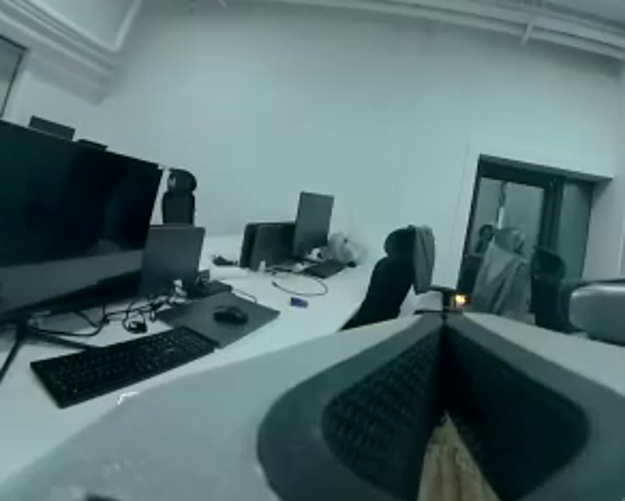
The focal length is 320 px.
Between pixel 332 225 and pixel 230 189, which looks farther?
pixel 230 189

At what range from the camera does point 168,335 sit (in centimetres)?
98.0

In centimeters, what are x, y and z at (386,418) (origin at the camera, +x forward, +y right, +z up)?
(8.4, 1.6, -4.4)

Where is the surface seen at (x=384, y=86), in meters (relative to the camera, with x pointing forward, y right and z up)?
(2.462, 0.538, 1.369)

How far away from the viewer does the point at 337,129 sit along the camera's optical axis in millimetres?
2639

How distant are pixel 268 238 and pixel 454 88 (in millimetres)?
1888

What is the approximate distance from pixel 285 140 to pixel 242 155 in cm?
42.8

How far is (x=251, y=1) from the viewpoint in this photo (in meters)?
2.85

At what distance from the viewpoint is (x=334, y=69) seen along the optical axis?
102.34 inches

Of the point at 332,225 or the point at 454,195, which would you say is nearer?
the point at 454,195

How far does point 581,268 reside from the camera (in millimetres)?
2282

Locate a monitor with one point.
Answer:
[24,228]

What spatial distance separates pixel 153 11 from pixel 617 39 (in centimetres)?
491.5

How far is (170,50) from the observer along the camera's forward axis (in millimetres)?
3216

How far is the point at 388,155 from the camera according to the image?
251.0cm

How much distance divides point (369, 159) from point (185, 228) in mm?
1707

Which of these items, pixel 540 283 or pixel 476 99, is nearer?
pixel 540 283

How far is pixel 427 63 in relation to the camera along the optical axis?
2.31 metres
